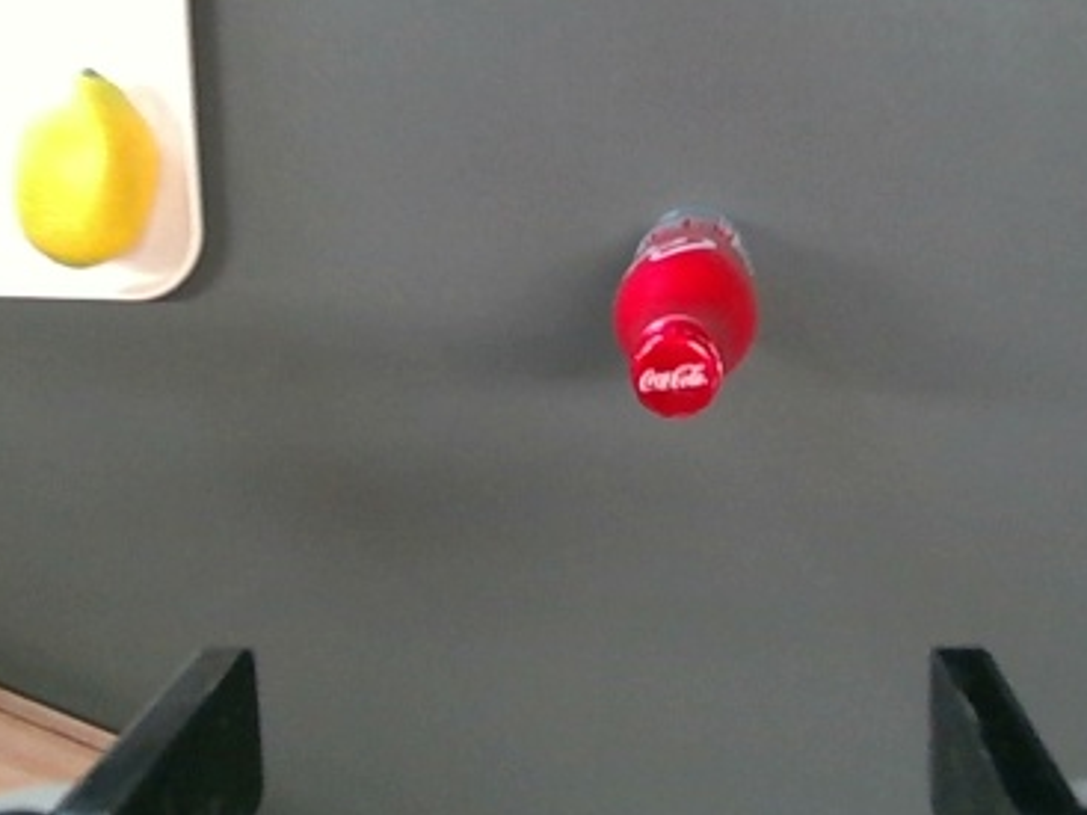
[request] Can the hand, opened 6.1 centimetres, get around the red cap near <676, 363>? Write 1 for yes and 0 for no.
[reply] 1
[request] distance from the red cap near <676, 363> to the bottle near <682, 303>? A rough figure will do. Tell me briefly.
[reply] About 3 centimetres apart.
